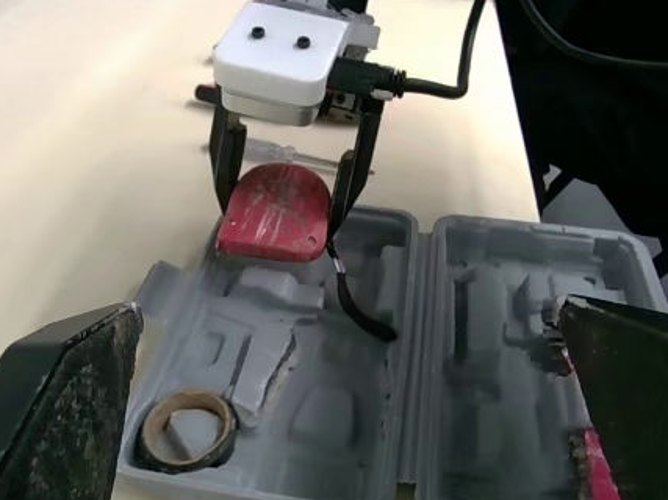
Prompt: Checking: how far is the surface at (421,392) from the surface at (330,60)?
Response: That's roughly 0.149 m.

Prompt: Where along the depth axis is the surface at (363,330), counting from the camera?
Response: The depth is 0.314 m.

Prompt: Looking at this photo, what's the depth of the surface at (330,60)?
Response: Approximately 0.239 m.

